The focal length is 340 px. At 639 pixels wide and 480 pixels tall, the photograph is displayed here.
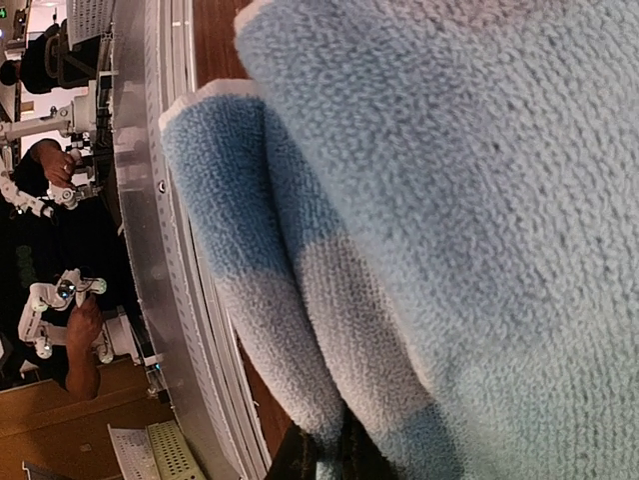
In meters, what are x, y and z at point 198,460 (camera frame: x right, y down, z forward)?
(-0.253, 0.445, 0.546)

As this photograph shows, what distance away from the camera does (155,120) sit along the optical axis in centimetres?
24.4

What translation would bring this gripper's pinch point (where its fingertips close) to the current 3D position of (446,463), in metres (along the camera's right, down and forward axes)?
(0.028, 0.001, -0.026)

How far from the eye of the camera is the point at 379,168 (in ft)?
0.171

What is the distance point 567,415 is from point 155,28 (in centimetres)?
33.0

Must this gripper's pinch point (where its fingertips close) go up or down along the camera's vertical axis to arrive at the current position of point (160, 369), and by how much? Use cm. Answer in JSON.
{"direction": "down", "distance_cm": 21.2}

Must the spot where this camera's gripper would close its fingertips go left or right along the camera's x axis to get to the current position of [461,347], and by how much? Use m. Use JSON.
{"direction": "right", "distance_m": 0.023}

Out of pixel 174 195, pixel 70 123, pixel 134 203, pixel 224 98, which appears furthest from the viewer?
pixel 70 123

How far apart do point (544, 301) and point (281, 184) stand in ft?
0.181

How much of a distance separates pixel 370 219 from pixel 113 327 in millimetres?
966

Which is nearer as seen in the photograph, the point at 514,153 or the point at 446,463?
the point at 514,153

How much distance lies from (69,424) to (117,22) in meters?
2.529

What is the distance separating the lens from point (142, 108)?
0.939 ft

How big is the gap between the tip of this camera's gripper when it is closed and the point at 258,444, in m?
0.159

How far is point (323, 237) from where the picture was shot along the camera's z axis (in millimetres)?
68

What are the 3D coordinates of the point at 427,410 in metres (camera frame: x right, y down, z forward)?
(0.023, 0.038, 0.065)

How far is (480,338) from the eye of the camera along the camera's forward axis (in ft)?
0.175

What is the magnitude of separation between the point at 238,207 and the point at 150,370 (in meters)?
0.749

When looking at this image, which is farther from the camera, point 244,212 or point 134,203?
point 134,203

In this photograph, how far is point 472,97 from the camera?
0.045m

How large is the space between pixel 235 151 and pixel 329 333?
1.69 inches

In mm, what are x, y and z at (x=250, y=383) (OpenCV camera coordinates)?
(-44, 86, 185)

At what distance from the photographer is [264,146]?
70 millimetres

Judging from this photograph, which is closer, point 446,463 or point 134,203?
point 446,463

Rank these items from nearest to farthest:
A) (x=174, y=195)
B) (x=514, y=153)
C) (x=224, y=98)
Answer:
1. (x=514, y=153)
2. (x=224, y=98)
3. (x=174, y=195)

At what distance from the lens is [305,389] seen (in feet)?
0.237

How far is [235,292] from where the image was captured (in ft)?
0.234
